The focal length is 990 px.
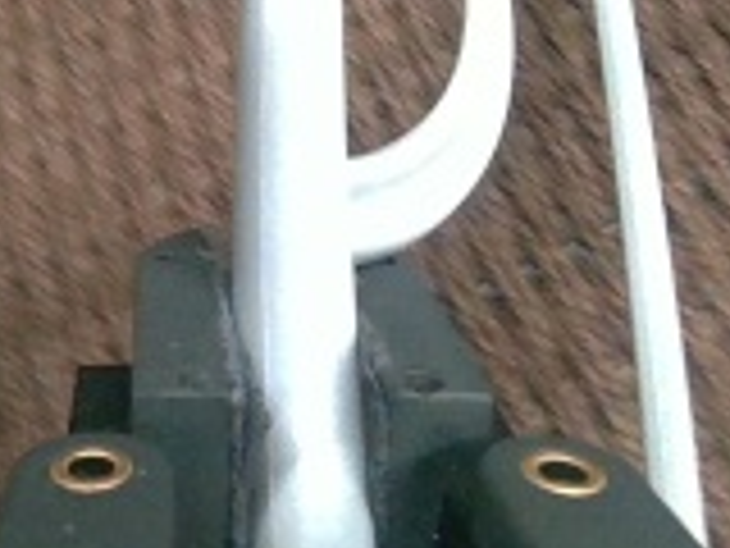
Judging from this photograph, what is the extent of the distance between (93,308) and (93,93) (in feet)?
0.18

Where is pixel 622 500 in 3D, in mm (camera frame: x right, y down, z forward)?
(17, 16, 74)

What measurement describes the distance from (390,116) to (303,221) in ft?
0.50

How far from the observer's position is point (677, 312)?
225 millimetres

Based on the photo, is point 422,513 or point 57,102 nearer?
point 422,513

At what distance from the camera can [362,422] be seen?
85mm

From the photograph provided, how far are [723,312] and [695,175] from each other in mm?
32

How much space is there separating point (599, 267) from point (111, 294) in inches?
4.25

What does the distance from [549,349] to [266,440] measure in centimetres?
14.8

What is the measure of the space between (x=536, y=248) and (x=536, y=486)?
0.527 feet

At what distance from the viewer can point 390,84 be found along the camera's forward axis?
9.54 inches

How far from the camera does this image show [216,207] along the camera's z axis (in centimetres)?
22.8

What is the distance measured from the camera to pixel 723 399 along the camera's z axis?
0.720 feet

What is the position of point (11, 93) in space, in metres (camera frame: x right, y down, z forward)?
(-0.088, -0.045, 0.235)

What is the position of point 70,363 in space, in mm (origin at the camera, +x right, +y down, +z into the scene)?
(-65, 20, 213)

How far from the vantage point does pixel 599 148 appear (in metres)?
0.24

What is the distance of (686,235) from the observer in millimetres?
232

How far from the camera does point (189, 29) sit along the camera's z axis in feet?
0.80

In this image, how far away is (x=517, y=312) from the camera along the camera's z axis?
0.23 metres
